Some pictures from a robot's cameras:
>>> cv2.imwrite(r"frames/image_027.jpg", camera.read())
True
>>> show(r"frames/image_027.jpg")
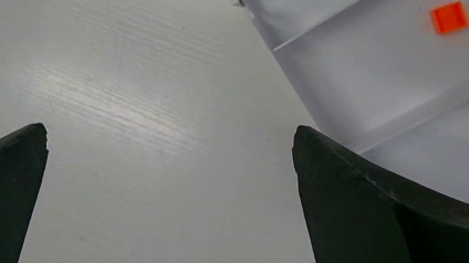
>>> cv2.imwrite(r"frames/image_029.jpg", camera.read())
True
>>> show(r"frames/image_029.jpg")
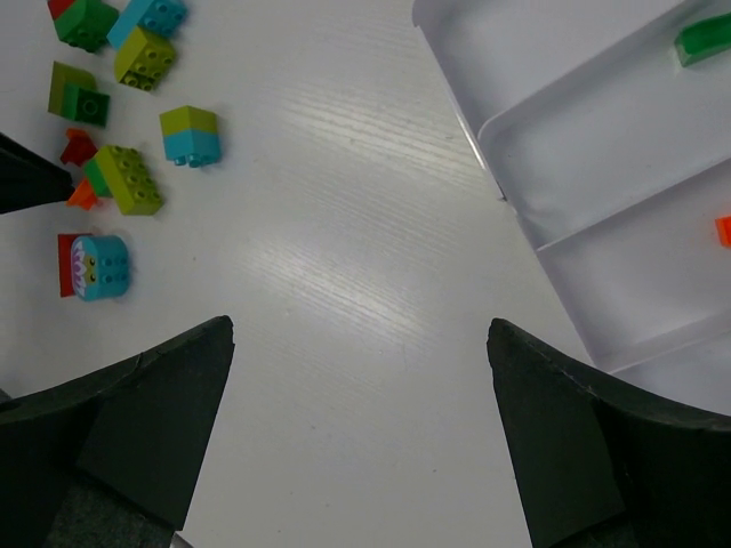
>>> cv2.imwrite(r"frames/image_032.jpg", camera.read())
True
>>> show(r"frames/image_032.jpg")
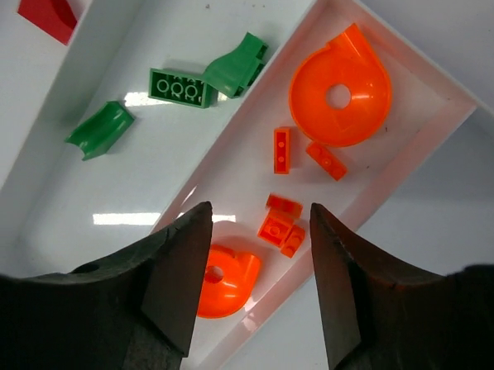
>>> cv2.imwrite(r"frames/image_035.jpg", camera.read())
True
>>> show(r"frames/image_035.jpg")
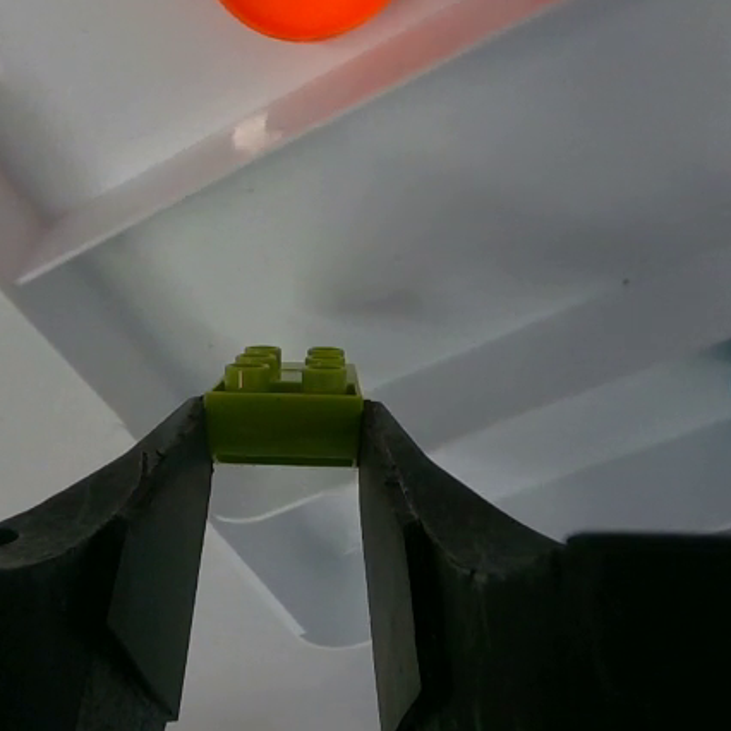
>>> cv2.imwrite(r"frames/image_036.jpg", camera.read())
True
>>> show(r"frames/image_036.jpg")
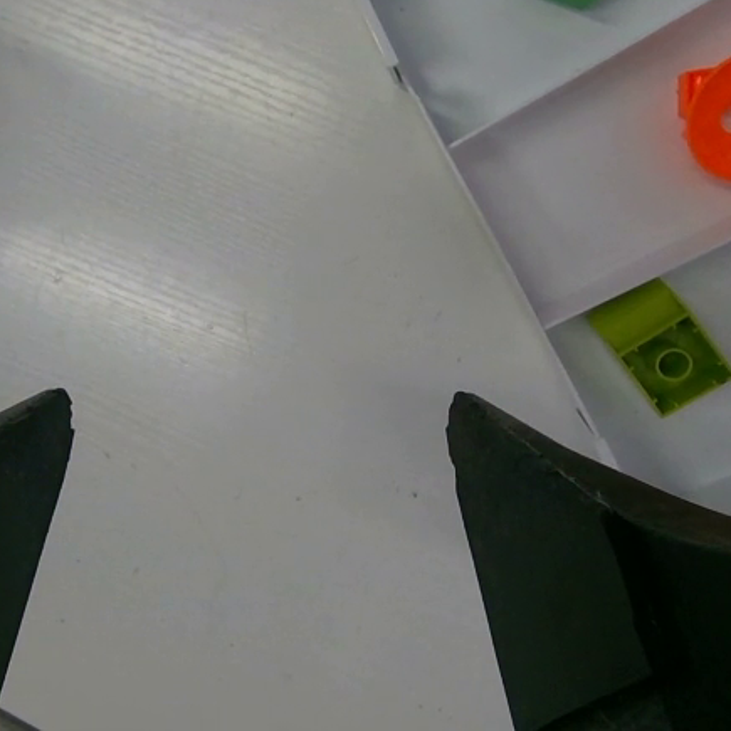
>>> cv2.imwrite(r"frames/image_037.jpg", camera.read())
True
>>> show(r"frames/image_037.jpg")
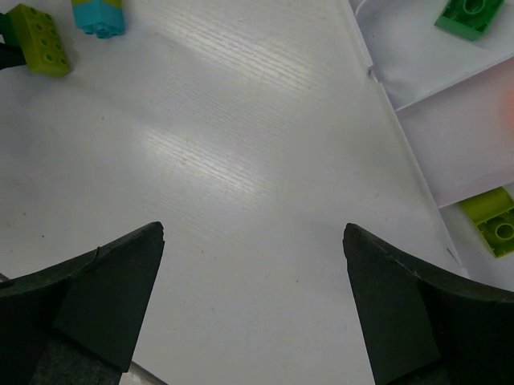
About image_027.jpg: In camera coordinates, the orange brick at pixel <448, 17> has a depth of 26.0 cm.
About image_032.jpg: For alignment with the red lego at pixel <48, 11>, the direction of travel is left.
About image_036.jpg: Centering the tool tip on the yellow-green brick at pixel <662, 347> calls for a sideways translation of 15.6 cm right.
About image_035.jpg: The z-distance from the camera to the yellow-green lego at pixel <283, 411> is 13.8 cm.
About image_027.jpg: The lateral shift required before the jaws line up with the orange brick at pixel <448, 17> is 16.4 cm right.
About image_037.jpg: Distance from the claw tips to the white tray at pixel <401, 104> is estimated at 18.2 cm.
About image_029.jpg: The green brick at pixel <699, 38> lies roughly 24.3 cm from the fingertips.
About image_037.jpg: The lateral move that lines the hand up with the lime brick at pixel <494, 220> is 18.0 cm right.
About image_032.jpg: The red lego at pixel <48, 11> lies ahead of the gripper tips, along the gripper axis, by 9.1 cm.
